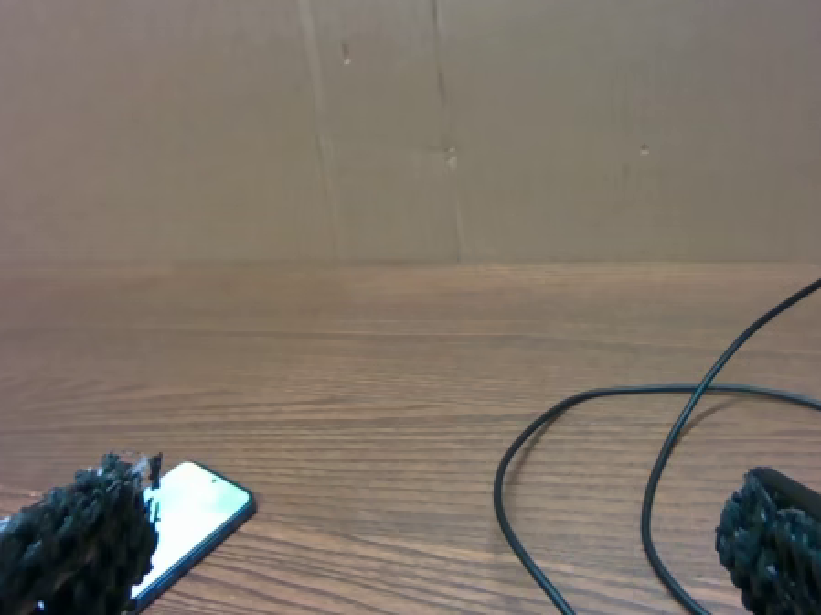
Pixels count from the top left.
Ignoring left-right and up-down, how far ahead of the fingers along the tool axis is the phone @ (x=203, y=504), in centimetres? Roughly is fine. about 19 centimetres
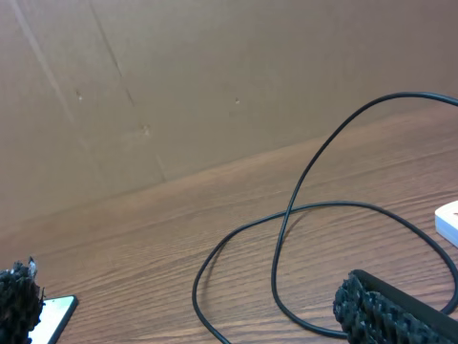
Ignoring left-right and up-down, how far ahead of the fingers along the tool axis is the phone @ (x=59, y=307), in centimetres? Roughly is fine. about 22 centimetres
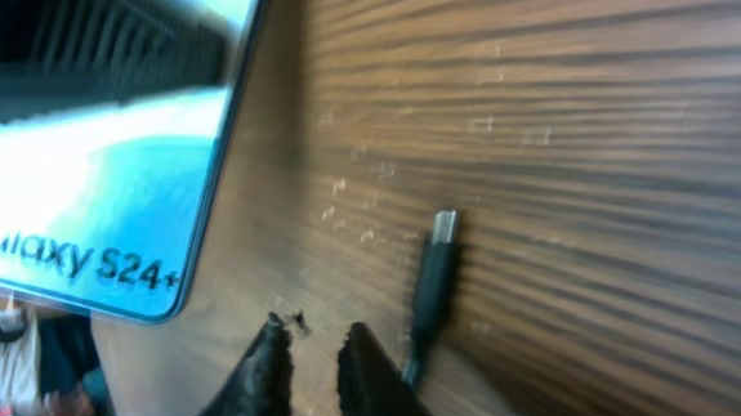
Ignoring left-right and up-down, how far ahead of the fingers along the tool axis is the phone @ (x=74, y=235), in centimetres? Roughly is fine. about 3 centimetres
